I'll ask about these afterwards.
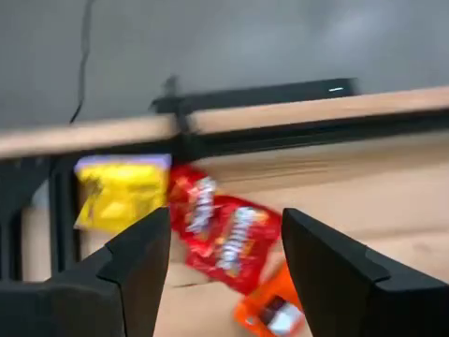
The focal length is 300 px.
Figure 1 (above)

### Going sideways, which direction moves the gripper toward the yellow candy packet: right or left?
left

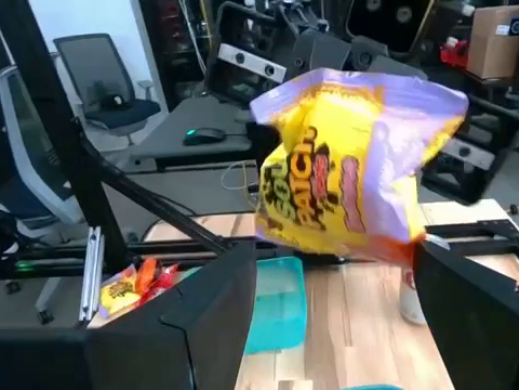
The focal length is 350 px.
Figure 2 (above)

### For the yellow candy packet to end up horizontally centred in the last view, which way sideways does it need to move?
left

